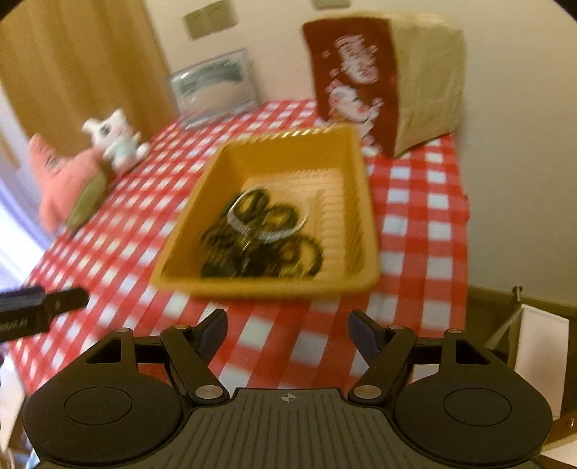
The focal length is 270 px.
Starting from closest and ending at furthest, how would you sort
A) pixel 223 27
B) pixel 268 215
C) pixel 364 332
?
pixel 364 332
pixel 268 215
pixel 223 27

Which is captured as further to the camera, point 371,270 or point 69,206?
point 69,206

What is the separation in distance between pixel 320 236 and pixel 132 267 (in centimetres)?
27.3

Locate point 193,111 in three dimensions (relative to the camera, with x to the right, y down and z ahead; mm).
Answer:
(-244, -354, 599)

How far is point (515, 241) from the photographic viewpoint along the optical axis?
0.627m

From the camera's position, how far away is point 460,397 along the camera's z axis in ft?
0.156

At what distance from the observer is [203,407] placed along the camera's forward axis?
0.165ft

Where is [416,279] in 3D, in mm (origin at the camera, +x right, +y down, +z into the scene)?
(128, 30, 248)

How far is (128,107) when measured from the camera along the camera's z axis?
590 millimetres

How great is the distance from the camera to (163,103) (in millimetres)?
697

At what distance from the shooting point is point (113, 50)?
47.0 centimetres

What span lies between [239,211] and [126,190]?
34.9 cm

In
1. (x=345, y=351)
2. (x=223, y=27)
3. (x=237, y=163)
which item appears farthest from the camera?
(x=223, y=27)

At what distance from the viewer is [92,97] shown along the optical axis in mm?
478

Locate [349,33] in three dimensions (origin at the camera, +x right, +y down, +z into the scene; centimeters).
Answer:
(8.8, -31.4, 29.2)

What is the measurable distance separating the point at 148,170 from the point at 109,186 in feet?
0.431

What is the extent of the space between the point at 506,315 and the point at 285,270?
1078 mm

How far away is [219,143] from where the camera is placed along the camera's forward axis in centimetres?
54.2

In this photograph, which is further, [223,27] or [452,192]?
[223,27]

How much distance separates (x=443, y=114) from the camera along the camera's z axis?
35.1cm

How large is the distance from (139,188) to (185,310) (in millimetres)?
359

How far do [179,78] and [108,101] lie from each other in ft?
0.701

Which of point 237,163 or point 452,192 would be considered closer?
point 452,192
